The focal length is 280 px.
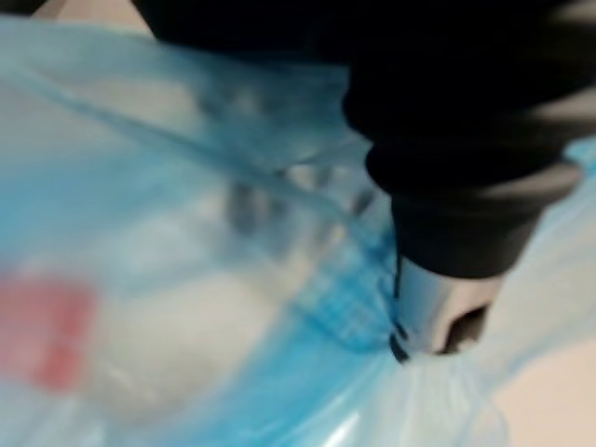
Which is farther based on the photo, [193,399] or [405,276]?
[193,399]

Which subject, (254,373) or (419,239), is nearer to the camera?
(419,239)

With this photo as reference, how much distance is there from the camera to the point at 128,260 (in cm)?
15.9

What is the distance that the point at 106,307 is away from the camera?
15.0 centimetres

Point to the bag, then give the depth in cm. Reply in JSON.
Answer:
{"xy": [187, 279], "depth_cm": 14.6}

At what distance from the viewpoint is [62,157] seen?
0.190 metres

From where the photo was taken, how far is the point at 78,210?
175 mm

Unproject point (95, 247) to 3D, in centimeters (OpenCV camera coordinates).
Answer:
(-12.3, 0.9, 16.6)

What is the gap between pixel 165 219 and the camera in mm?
158

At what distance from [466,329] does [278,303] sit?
0.305 feet

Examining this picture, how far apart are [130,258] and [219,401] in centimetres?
9.1

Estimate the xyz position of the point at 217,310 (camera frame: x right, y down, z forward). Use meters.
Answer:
(-0.044, 0.040, 0.141)

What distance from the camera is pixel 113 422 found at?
5.55 inches

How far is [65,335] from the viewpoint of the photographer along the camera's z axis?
14.4 centimetres

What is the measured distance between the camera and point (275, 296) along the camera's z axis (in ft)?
0.475

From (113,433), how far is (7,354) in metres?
0.069

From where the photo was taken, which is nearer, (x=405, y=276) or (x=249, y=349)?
(x=405, y=276)
